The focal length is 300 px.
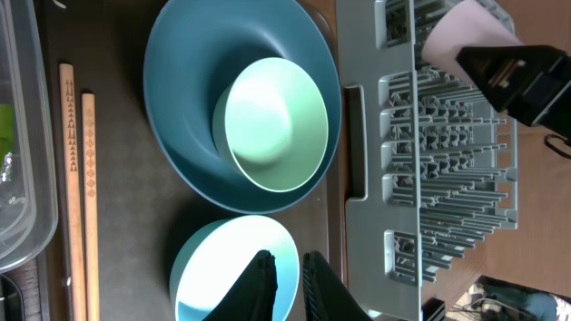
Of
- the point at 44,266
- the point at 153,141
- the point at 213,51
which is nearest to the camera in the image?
the point at 44,266

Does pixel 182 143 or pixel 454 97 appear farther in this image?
pixel 454 97

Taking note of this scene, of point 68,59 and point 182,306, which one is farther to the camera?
point 182,306

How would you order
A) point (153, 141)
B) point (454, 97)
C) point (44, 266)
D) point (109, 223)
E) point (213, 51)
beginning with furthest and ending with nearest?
point (454, 97) > point (213, 51) > point (153, 141) > point (109, 223) > point (44, 266)

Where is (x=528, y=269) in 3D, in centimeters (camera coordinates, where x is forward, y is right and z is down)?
(76.7, 64.5, 29.0)

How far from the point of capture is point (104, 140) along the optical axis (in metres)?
0.217

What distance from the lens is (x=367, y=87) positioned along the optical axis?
370 mm

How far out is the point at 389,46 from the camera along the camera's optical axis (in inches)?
13.71

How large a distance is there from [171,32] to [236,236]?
182mm

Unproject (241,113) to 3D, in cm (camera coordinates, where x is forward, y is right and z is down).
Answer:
(29.0, -4.3, -4.6)

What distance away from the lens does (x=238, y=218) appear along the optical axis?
0.250 meters

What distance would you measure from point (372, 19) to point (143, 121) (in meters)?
0.288

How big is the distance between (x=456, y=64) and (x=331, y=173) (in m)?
0.188

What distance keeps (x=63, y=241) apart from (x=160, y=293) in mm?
86

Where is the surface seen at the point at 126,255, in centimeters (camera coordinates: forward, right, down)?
(22.7, -12.3, 7.4)

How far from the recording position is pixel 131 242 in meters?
0.229

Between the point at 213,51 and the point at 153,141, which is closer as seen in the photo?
the point at 153,141

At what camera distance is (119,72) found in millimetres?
223

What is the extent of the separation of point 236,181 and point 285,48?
150 mm

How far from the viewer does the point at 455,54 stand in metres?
0.318

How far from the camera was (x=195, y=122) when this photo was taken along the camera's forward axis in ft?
0.859

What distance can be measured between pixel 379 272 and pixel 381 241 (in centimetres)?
4.1

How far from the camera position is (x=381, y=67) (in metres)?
0.355
